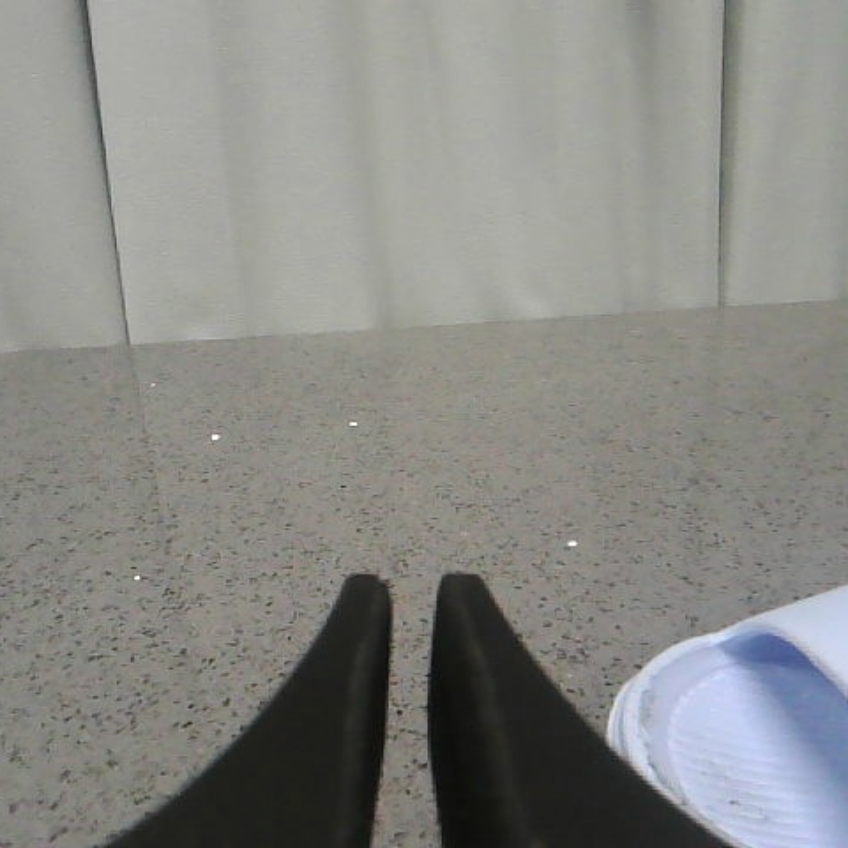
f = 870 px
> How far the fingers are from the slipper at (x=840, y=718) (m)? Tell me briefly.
I estimate 0.159 m.
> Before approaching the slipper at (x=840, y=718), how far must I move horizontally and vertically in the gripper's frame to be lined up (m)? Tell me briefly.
Go 0.109 m to the right and 0.084 m down.
